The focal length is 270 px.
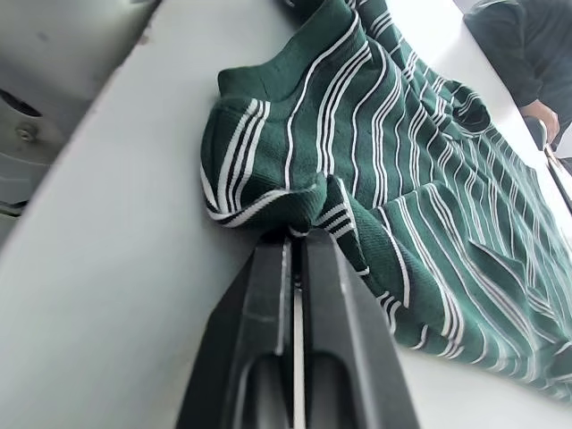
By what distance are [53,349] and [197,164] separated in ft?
0.214

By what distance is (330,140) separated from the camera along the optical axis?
139 mm

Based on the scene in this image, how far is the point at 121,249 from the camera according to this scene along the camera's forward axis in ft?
0.260

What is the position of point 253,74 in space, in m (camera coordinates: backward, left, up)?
(-0.124, 0.016, 0.069)

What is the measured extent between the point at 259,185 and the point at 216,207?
0.017 meters

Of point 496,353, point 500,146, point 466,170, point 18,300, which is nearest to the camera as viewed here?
point 18,300

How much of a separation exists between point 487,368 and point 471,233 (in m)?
0.095

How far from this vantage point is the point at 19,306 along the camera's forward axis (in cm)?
6.6

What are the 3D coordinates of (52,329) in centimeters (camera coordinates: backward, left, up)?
(-6.8, 5.9, -2.6)

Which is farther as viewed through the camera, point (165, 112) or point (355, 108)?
point (355, 108)

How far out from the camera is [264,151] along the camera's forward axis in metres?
0.104

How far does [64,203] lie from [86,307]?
0.097 feet

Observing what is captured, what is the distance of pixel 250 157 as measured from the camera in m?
0.099

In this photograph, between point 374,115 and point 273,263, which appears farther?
point 374,115

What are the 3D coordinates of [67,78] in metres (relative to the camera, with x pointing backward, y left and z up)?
(-0.106, 0.087, 0.058)

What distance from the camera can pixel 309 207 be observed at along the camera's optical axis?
8.7 centimetres

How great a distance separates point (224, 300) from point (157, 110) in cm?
7.4

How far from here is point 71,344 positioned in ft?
0.225

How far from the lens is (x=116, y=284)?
77mm

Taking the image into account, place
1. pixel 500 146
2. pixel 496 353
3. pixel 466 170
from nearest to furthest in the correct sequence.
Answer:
1. pixel 496 353
2. pixel 466 170
3. pixel 500 146

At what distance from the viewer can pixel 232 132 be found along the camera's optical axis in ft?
0.330

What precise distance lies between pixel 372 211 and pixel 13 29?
165 millimetres

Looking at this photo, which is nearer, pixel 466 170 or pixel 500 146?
pixel 466 170
